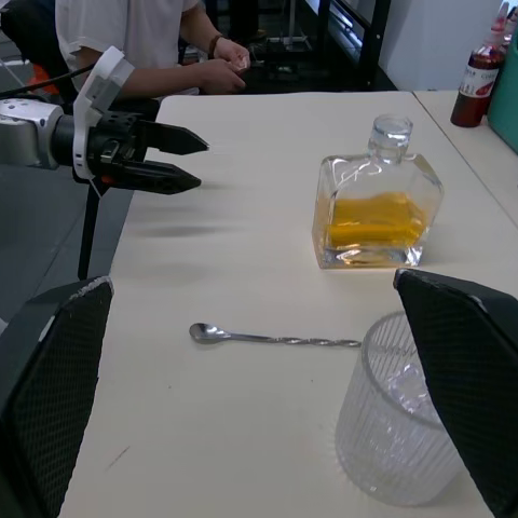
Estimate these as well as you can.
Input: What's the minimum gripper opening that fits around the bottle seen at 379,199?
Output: 9.8 centimetres
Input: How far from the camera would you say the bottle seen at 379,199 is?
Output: 34.5 centimetres
